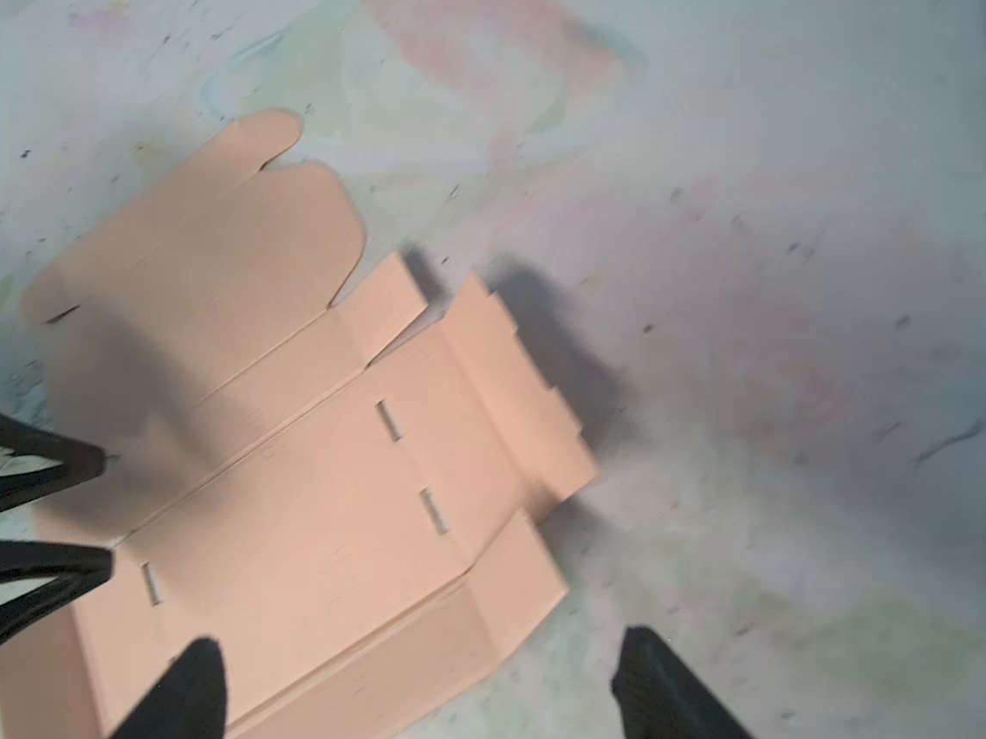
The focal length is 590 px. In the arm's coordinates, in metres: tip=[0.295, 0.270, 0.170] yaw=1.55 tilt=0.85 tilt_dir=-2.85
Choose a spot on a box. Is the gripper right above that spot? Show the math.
Box: at (334, 479)
Spot straight below the gripper: (534, 595)
Offset right in the image ≈ -0.097 m
Offset up in the image ≈ 0.045 m
Image right, in the arm's axes = (cos(yaw), sin(yaw)) = (cos(1.55), sin(1.55)) = (0.021, 1.000)
Image up, in the arm's axes = (-sin(yaw), cos(yaw)) = (-1.000, 0.021)
Move = offset right × image right + offset up × image up = -0.097 × (0.021, 1.000) + 0.045 × (-1.000, 0.021) = (-0.047, -0.096) m
New position = tip + move = (0.295, 0.270) + (-0.047, -0.096) = (0.248, 0.174) m
Length of the move = √((-0.047)² + (-0.096)²) = 0.107 m
Lined up (within 0.02 m)? 0.107 ≥ 0.02, so no
